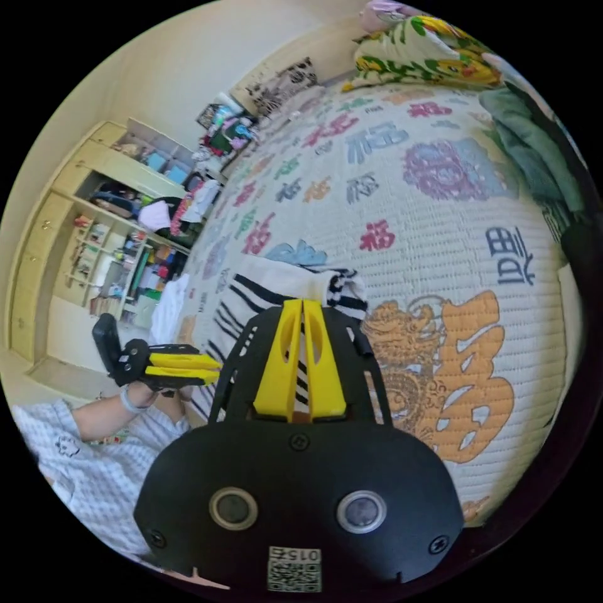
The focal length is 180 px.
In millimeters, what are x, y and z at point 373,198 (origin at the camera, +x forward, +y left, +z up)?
(220, -104, 157)

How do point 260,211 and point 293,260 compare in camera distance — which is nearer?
point 293,260

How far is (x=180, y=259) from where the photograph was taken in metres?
2.023

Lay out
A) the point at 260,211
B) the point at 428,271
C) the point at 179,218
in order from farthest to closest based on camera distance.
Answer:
the point at 179,218 → the point at 260,211 → the point at 428,271

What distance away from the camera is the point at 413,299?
158 millimetres

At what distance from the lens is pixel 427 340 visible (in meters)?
0.139

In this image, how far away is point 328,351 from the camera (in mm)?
80

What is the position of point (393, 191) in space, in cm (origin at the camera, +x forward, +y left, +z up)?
(20.2, -13.0, 16.3)

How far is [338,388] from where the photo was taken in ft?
0.215

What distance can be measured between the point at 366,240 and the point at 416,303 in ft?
0.342

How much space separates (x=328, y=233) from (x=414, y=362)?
20.9 centimetres

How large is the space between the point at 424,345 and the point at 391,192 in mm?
209

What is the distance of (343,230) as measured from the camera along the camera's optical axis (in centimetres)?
23.9

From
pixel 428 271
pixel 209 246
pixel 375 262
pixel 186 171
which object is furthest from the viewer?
pixel 186 171

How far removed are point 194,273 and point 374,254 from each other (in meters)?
0.739

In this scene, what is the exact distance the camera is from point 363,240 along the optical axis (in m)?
0.214

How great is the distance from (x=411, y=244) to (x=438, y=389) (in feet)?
0.504

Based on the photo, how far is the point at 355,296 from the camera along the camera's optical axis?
19.9 cm

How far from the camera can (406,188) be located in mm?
190

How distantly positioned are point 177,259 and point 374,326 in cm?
260.5

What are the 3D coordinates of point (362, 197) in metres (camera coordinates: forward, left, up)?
(0.234, -0.093, 0.166)

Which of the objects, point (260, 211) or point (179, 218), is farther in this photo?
point (179, 218)

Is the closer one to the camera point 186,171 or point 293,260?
point 293,260
